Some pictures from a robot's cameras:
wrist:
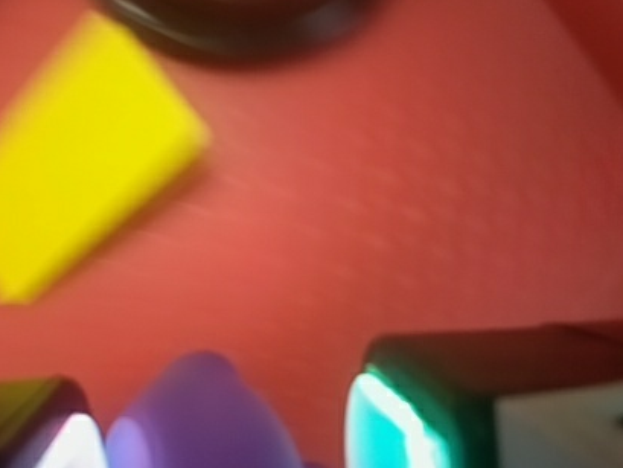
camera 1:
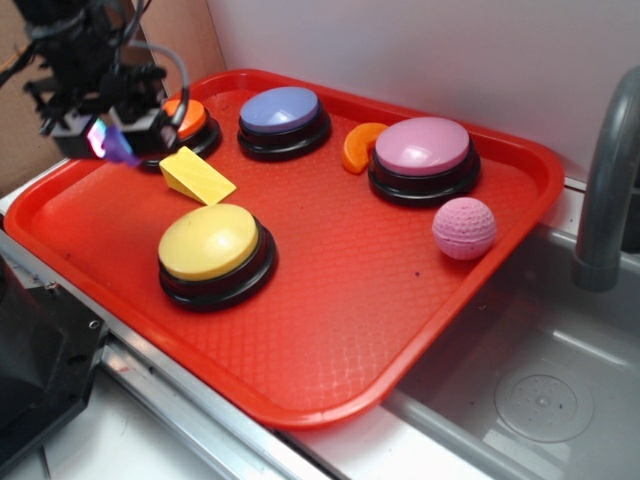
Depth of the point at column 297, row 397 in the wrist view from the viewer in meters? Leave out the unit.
0.123
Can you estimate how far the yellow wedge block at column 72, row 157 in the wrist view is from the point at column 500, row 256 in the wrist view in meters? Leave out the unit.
0.106
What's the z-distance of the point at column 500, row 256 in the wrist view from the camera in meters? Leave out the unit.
0.135
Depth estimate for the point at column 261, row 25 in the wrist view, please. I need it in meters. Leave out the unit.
0.113
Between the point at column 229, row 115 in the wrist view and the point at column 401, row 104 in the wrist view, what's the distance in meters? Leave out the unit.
0.044
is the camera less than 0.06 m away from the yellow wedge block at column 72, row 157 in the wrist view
No.
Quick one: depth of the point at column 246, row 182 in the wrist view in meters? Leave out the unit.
0.125
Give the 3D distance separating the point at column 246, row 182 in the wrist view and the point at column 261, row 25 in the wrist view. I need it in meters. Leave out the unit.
0.037
